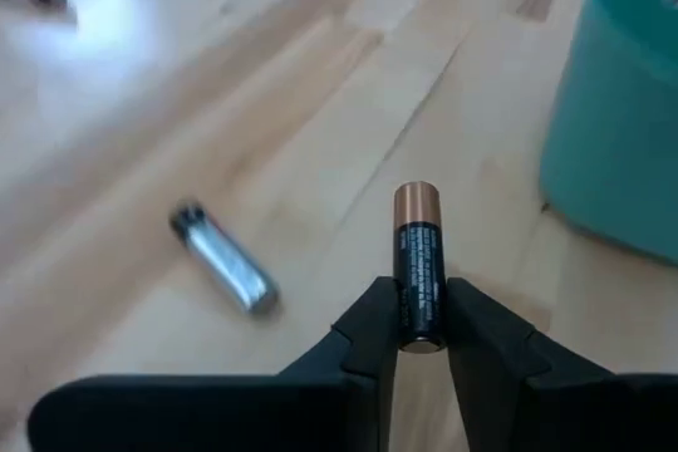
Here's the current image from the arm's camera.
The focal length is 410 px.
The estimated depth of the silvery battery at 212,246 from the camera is 14.5 cm.
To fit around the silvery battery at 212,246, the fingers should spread 1.3 cm.
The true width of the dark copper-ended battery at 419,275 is 1.3 cm.
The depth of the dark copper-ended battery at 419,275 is 10.4 cm.
